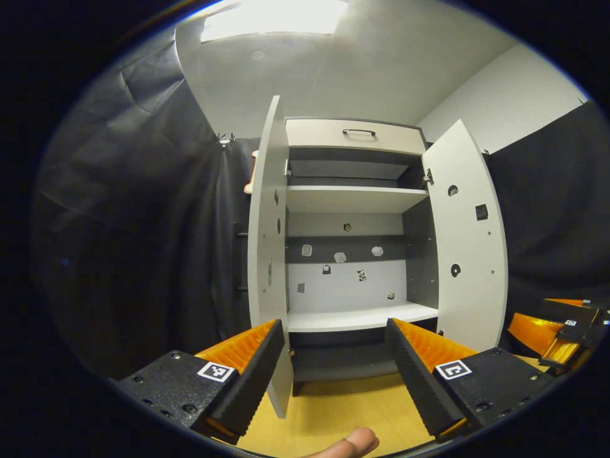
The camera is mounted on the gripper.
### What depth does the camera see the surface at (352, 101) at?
188.7 centimeters

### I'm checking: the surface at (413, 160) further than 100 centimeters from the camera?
no

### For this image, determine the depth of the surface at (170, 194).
66.4 centimeters

